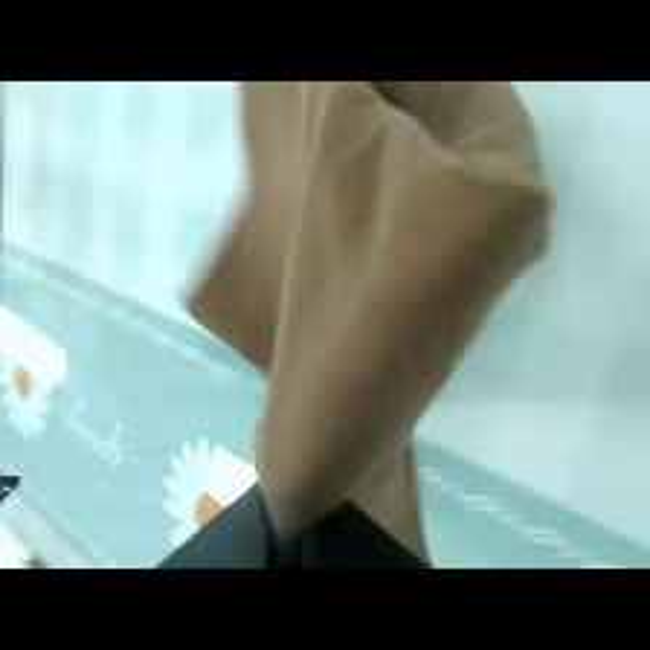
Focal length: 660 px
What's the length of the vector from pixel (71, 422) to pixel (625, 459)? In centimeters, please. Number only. 51.9
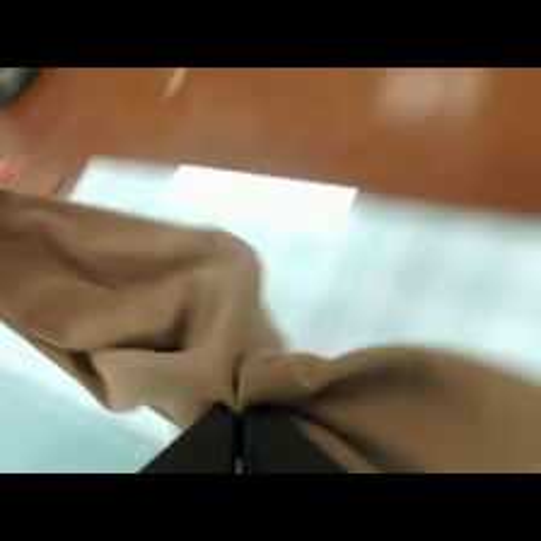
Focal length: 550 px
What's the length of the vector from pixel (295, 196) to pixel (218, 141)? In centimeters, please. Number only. 19.4
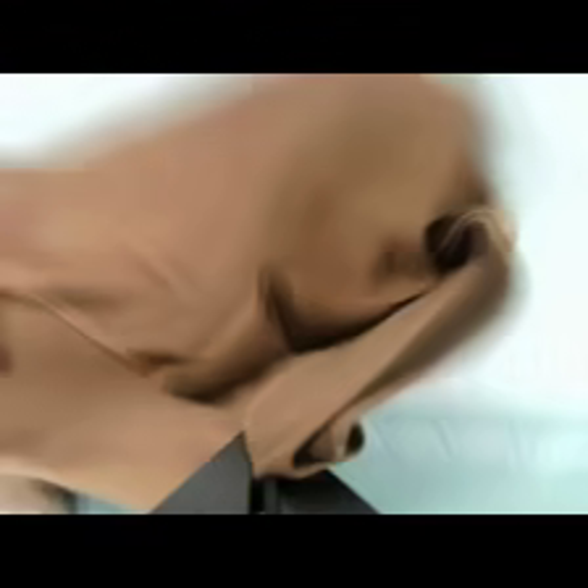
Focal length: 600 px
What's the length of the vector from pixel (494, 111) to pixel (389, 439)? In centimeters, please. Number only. 17.5
